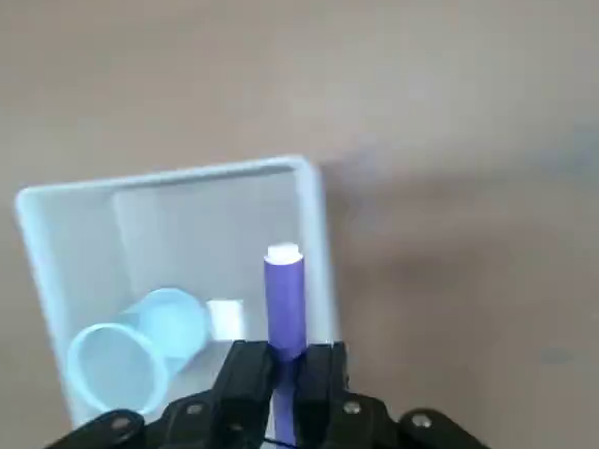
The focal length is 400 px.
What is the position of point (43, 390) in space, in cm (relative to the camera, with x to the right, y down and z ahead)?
(-31.5, 20.5, 49.4)

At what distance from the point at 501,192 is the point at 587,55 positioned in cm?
12.5

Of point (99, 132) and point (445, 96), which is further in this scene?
point (99, 132)

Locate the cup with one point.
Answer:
(139, 350)

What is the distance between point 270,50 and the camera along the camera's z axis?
364 millimetres

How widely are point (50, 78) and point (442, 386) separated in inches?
19.78

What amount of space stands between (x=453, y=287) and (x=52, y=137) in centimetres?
43.3

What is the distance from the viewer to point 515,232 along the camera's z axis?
352mm

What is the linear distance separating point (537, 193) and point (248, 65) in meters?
0.28

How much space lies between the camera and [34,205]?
0.34 metres

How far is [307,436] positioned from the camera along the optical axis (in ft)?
0.37

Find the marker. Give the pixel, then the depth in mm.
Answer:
(286,315), 133 mm

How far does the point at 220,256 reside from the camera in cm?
41.2

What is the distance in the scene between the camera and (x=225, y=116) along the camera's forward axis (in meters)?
0.38

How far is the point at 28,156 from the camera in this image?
0.43 meters

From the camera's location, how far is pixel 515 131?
13.26 inches

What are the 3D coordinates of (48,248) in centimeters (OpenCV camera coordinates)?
(-21.6, 2.1, 34.7)

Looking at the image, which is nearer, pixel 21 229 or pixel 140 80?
pixel 140 80

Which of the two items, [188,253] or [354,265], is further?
[188,253]
